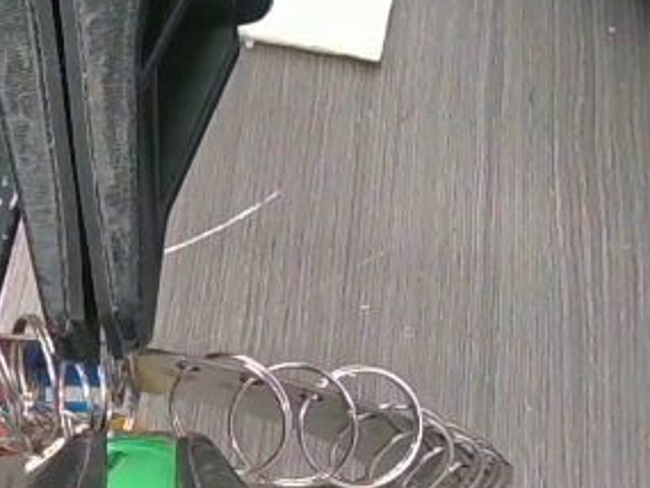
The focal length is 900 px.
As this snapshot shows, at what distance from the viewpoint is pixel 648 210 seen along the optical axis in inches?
18.57

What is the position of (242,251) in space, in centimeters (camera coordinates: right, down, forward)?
(-4.1, 0.4, 44.2)

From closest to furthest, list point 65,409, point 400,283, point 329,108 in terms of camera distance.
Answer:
point 65,409 → point 400,283 → point 329,108

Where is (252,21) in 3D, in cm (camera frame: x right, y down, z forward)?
(-1.5, -4.4, 18.4)

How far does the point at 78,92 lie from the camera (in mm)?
124

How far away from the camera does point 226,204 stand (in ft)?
1.488

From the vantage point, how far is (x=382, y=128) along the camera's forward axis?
0.481m

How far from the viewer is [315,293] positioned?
43.5 centimetres

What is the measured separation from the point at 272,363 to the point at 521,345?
0.114 m

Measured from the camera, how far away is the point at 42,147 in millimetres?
123

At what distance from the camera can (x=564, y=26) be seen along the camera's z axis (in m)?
0.521

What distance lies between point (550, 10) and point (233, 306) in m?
0.242

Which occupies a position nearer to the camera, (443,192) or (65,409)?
(65,409)

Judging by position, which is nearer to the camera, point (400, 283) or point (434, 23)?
point (400, 283)

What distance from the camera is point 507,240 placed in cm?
45.8

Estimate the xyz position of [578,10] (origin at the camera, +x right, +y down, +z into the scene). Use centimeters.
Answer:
(13.1, -12.2, 52.6)

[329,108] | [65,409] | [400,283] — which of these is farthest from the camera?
[329,108]

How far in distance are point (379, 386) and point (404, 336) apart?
0.092ft

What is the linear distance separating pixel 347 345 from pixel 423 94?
14.7cm

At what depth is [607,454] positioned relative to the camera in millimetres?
412

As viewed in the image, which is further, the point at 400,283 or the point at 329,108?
the point at 329,108

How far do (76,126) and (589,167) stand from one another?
0.391m

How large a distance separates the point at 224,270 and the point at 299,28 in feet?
0.476
